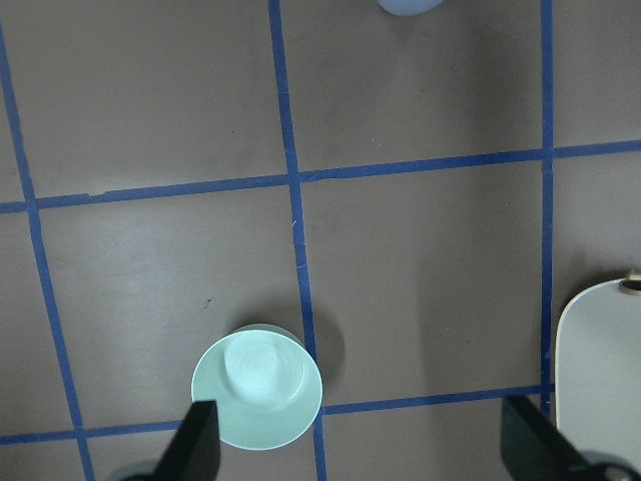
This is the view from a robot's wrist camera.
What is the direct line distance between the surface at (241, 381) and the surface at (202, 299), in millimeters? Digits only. 93
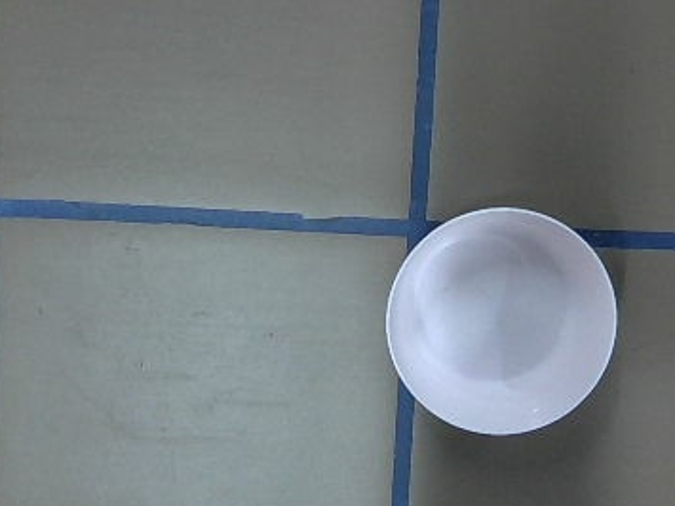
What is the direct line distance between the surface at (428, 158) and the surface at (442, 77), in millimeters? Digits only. 45
